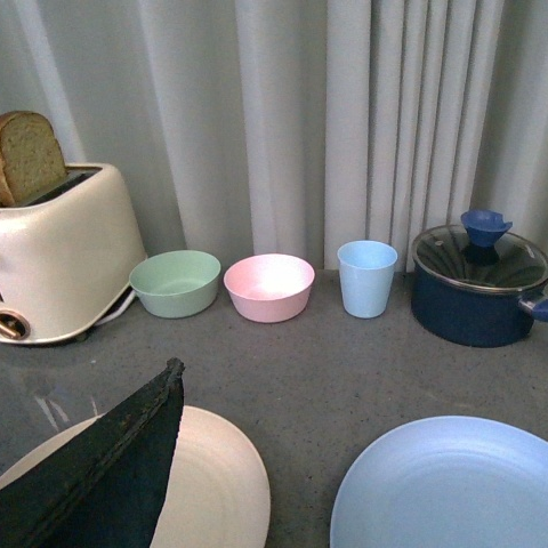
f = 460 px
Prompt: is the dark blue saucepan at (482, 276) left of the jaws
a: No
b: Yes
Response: a

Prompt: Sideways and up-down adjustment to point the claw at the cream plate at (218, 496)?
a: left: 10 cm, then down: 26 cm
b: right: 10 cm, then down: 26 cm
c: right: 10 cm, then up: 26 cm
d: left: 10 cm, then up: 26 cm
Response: a

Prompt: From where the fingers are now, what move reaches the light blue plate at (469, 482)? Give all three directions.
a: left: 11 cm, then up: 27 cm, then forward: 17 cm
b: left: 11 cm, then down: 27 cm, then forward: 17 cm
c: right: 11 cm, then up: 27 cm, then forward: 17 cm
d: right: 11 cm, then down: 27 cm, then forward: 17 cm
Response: d

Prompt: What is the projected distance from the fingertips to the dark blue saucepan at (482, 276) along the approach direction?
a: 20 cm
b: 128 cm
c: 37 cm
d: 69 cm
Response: c

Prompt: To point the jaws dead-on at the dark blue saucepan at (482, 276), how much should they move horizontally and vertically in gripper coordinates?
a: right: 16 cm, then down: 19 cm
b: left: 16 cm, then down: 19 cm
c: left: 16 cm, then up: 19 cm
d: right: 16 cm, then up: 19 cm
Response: a

